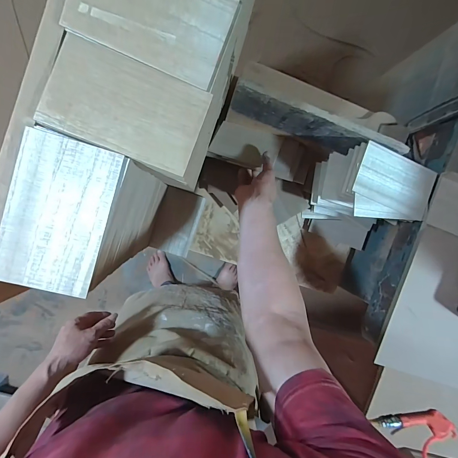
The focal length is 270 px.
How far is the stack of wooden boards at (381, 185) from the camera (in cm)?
58.9
